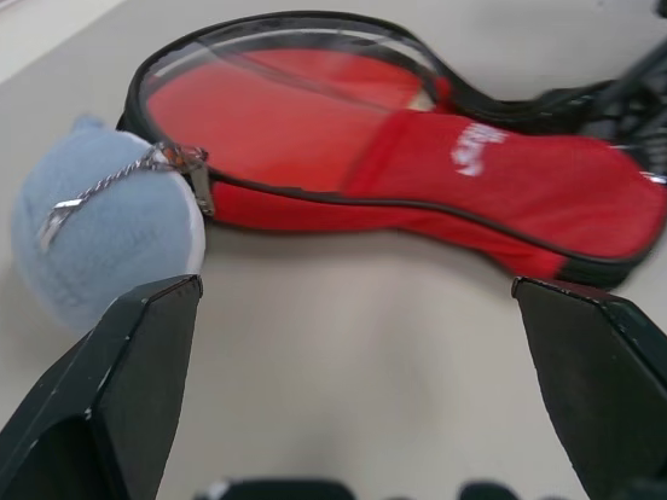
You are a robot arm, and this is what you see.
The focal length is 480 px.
Prompt: Estimate the distance between the camera and the spot at x=622, y=197.
1: 0.21 m
2: 0.68 m
3: 0.38 m
Response: 1

Prompt: How much greater is the camera distance to the spot at x=61, y=226 than to the spot at x=69, y=375?
1: 0.06 m
2: 0.09 m
Response: 2

Prompt: Camera distance of the spot at x=584, y=298?
1: 0.08 m
2: 0.13 m
Response: 1

Prompt: Is the camera more than 0.2 m away from the spot at x=557, y=342?
1: Yes
2: No
Response: 2

Prompt: Please determine how far apart the spot at x=622, y=197 and the spot at x=557, y=342 are.
1: 0.30 m
2: 0.08 m
3: 0.57 m
4: 0.16 m
Response: 4

Prompt: What's the camera's distance to the spot at x=465, y=157?
1: 0.92 m
2: 0.22 m
3: 0.45 m
Response: 2

Prompt: If you stretched a string from the spot at x=69, y=375 straight to the spot at x=580, y=199, how long would it be?
1: 0.52 m
2: 0.33 m
3: 0.21 m
Response: 3

